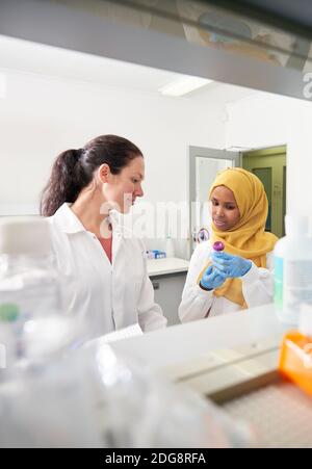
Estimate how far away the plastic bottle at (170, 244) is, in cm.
306.2
